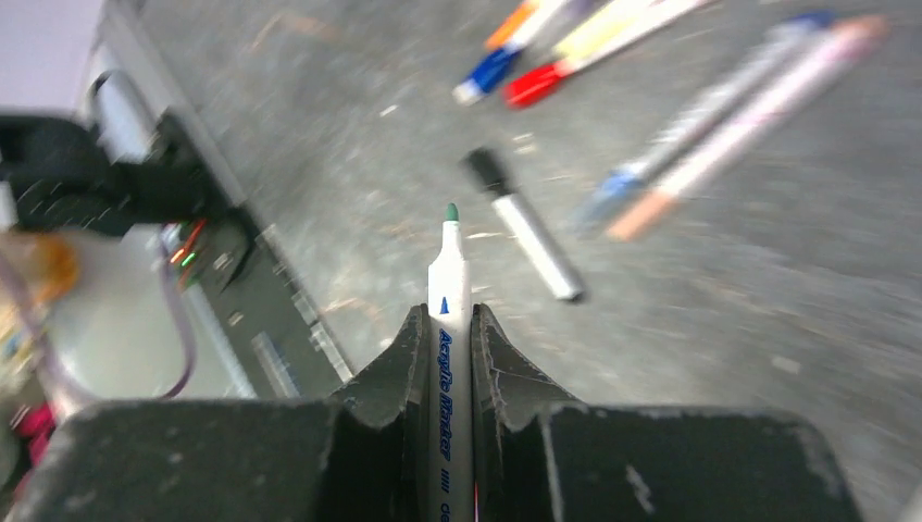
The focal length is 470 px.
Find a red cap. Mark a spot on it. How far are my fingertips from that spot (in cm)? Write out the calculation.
Where the fingertips would meet: pixel (453, 315), depth ~ 15.0 cm
Red cap: pixel (536, 84), depth ~ 24.8 cm
Ahead = object depth - fingertip depth = 24.8 - 15.0 = 9.8 cm
Right of the fingertips ~ 4.3 cm
Down from the fingertips ~ -11.1 cm
Distance = sqrt(ahead**2 + right**2 + down**2) = sqrt(9.8**2 + 4.3**2 + (-11.1)**2) = 15.4 cm
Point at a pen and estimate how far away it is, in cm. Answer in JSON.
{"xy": [843, 46], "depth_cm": 18.2}
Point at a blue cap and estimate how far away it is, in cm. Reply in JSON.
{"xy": [821, 22], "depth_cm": 18.9}
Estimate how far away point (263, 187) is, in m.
0.407
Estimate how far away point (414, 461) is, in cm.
7.3
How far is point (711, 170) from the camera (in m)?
0.214
